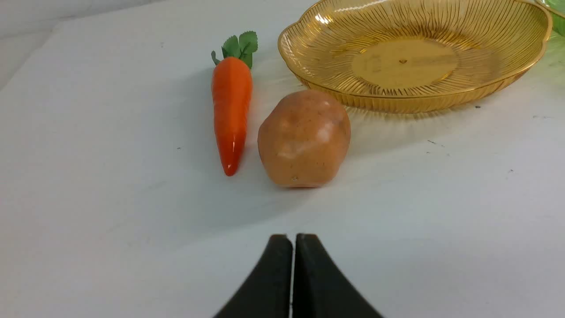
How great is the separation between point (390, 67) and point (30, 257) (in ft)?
1.193

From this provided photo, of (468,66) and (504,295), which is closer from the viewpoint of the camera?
(504,295)

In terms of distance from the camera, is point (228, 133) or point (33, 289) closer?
point (33, 289)

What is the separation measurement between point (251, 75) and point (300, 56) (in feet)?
0.231

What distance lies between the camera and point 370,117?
36.5cm

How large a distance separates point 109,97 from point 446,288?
40.7 centimetres

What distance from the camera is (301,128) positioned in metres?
0.274

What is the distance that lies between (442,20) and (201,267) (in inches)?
14.37

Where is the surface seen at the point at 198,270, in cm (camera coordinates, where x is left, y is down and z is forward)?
(5.8, 7.2, 26.8)

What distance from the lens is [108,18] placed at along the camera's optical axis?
66.5 cm

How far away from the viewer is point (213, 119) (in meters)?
0.363

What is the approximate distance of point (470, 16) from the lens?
1.386ft

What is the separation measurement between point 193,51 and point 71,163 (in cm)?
22.4

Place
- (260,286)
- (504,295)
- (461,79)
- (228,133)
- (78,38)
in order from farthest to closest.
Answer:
(78,38), (461,79), (228,133), (504,295), (260,286)

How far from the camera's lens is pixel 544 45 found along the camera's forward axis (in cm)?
33.4

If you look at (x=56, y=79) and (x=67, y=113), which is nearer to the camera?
(x=67, y=113)

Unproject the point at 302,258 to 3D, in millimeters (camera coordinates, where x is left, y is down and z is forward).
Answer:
(-4, 23, 99)

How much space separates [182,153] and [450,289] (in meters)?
0.248

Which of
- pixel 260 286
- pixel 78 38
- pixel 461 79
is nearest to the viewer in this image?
pixel 260 286

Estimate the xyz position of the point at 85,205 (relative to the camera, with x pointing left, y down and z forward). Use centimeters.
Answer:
(16.6, 3.5, 33.4)

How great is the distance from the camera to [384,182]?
302 millimetres

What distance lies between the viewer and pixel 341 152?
11.39 inches

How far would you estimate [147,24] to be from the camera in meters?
0.620
